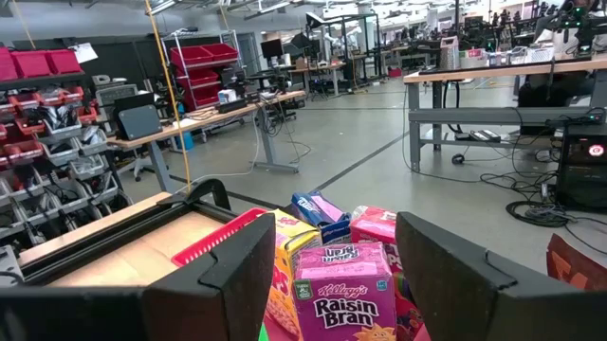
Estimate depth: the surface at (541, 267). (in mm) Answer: Estimated at 1433mm.
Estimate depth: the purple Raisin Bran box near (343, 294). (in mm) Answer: Estimated at 223mm.
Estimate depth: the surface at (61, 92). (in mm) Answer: Estimated at 1717mm.
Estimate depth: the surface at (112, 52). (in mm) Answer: Estimated at 3951mm.
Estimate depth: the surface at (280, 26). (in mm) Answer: Estimated at 5560mm.
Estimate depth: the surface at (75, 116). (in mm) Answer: Estimated at 1763mm.
